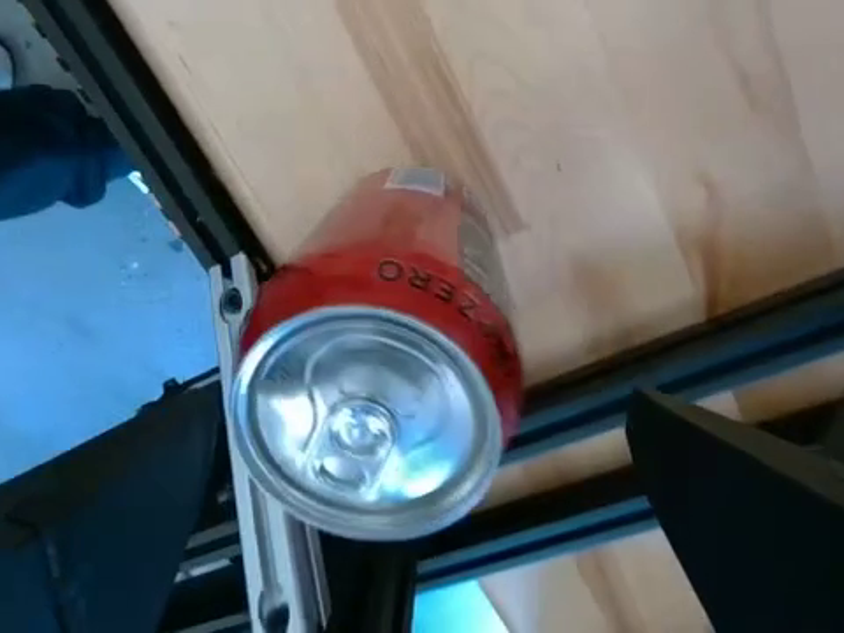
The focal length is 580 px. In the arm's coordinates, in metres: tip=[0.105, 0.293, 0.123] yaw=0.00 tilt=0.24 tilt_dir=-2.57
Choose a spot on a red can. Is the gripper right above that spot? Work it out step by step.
Red can: pixel (378, 373)
Going straight down, the gripper lands at: (437, 405)
Offset right in the image ~ -0.012 m
Offset up in the image ~ 0.006 m
Image right, in the arm's axes = (cos(yaw), sin(yaw)) = (cos(0.00), sin(0.00)) = (1.000, 0.000)
Image up, in the arm's axes = (-sin(yaw), cos(yaw)) = (0.000, 1.000)
Move = offset right * image right + offset up * image up = -0.012 * (1.000, 0.000) + 0.006 * (0.000, 1.000) = (-0.012, 0.006) m
Goal = tip + move = (0.105, 0.293) + (-0.012, 0.006) = (0.093, 0.299) m
Distance to move = sqrt((-0.012)**2 + 0.006**2) = 0.013 m
Lined up (within 0.02 m)? 0.013 < 0.02, so yes
